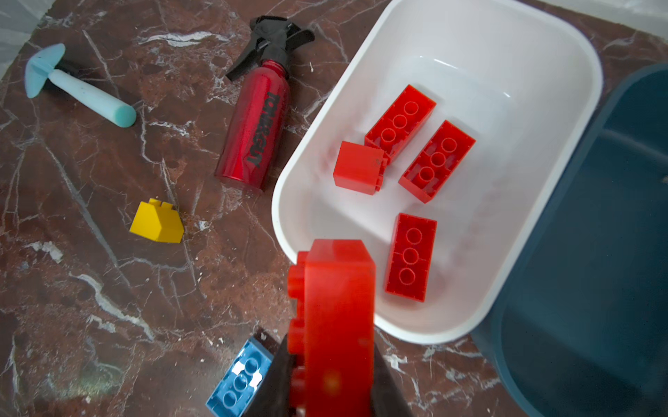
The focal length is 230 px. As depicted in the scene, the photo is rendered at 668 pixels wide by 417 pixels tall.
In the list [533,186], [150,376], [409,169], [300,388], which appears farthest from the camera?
[150,376]

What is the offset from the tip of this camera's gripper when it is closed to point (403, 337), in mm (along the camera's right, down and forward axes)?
(51, 25, 55)

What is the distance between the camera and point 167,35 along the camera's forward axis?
299mm

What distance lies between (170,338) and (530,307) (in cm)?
33.3

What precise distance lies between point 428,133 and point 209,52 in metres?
0.272

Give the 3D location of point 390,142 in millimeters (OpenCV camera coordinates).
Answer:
(59, -57, 212)

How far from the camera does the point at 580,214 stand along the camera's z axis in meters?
0.205

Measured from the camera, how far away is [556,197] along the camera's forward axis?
15.1cm

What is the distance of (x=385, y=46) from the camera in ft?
0.684

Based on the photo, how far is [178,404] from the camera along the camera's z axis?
0.224 metres

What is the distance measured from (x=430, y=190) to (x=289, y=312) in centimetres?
16.8

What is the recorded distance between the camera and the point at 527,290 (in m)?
0.200

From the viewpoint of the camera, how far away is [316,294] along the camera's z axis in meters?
0.062

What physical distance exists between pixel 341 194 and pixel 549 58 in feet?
0.636

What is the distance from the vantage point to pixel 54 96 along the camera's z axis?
0.305 m

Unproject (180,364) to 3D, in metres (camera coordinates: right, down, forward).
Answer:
(-0.141, 0.142, 0.230)

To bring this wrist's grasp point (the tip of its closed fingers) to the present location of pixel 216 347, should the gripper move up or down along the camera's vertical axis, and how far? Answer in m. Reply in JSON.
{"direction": "down", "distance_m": 0.075}

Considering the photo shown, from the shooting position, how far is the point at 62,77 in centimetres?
27.2

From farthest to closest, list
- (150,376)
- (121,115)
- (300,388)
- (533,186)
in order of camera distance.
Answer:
(121,115) > (150,376) > (533,186) > (300,388)

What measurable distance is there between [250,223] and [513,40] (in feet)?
0.911

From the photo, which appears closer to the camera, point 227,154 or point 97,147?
point 227,154

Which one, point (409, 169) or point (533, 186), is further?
point (409, 169)

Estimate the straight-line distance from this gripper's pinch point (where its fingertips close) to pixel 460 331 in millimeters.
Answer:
101

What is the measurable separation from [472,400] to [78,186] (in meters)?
0.457

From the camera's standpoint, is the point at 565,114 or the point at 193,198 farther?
the point at 193,198

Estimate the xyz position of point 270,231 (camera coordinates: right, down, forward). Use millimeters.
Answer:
(-55, 21, 240)

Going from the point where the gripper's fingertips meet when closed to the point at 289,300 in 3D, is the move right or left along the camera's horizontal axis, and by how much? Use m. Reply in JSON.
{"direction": "left", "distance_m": 0.034}
